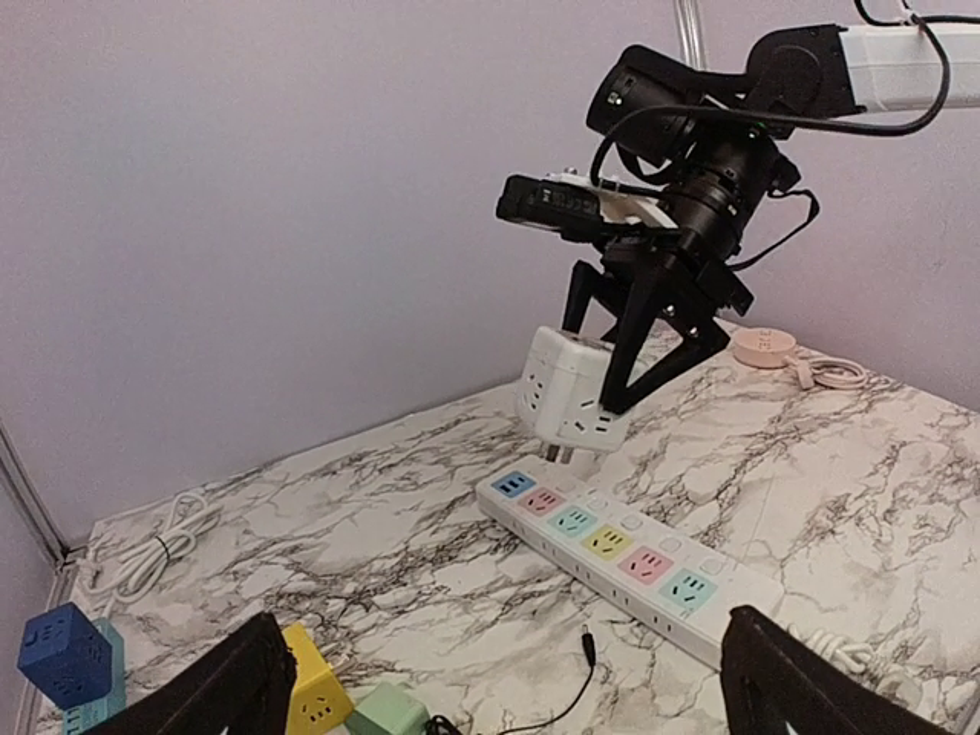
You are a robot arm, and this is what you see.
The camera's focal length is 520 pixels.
<question>The power strip at column 659, row 574, relative to the gripper: left side or right side?
A: left
B: right</question>
<answer>B</answer>
<question>Looking at this frame, should the TCP go left to align with the yellow cube socket at column 322, row 705?
A: No
B: Yes</question>
<answer>B</answer>
<question>With 0.26 meters more along my pointing direction, would I still be short of the yellow cube socket at column 322, row 705?
A: Yes
B: No</question>
<answer>B</answer>
<question>What's the along-axis gap between the gripper tips and the power strip at column 659, row 574?
A: 0.205 meters
B: 0.433 meters</question>
<answer>A</answer>
